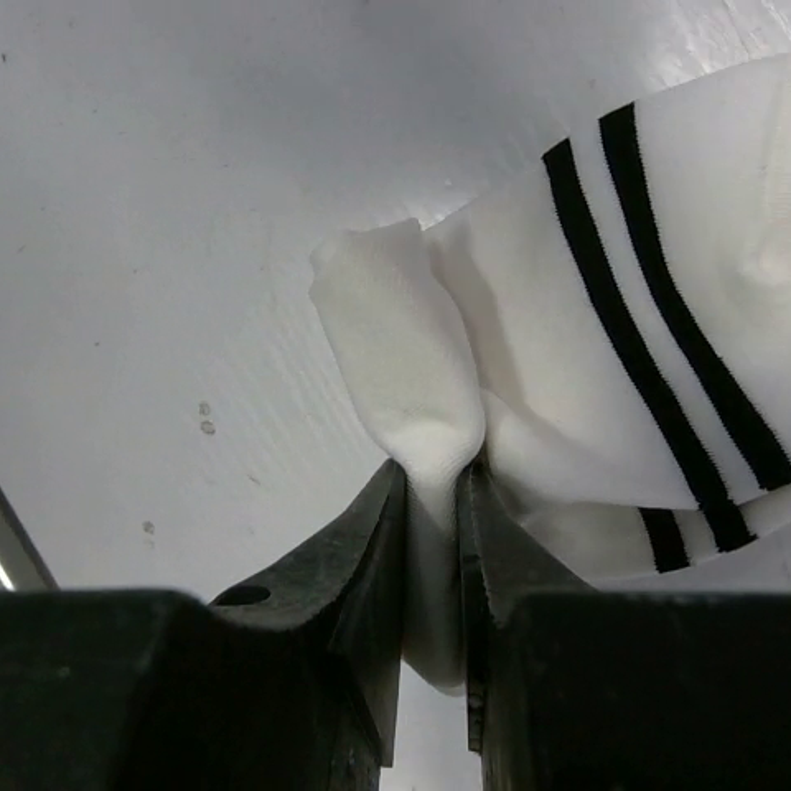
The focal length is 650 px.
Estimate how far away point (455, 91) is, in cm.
14.4
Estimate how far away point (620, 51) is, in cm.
13.2
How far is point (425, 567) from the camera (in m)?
0.130
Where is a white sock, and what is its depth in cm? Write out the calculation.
Position in the image: (692, 317)
Edges: (573, 132), (756, 536)
Span in the image = √((756 - 573)² + (536 - 132)²) = 444 px
Actual span ≈ 9.1 cm
Depth = focal length × actual span / span in the image = 650 × 9.1 / 444 = 13.3 cm
